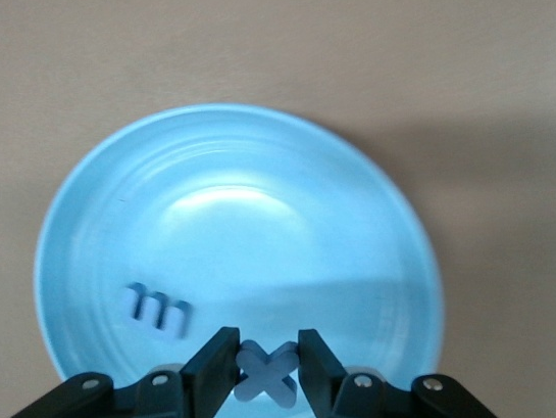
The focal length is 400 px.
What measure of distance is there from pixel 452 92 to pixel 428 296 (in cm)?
9.5

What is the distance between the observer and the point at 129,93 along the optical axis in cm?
20.6

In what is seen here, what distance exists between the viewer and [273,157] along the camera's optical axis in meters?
0.192

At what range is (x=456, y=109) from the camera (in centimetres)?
18.3

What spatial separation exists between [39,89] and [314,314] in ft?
0.618

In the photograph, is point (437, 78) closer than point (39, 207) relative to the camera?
Yes

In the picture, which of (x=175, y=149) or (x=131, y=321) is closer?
(x=175, y=149)

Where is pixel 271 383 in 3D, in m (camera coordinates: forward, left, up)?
(0.148, 0.002, -0.066)

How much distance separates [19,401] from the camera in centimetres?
25.4

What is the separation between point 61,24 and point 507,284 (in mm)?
262

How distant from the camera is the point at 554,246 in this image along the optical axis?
18.7cm

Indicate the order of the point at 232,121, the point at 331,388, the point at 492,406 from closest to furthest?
the point at 331,388 → the point at 232,121 → the point at 492,406

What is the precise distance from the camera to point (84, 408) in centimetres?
10.6

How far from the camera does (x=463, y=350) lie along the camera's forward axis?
0.204 meters

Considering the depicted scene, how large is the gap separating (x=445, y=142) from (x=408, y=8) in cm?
6.4

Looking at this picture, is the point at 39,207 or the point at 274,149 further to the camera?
the point at 39,207

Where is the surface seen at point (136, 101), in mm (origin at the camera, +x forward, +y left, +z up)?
(206, 73, 55)

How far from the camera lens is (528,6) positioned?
17.0 centimetres

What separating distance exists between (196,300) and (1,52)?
16.7cm

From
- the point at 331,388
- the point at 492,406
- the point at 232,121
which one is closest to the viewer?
the point at 331,388

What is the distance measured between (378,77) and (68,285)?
0.630 feet

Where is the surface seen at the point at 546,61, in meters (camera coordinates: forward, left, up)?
(0.173, -0.121, 0.066)

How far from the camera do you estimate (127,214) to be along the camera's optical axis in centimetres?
21.2
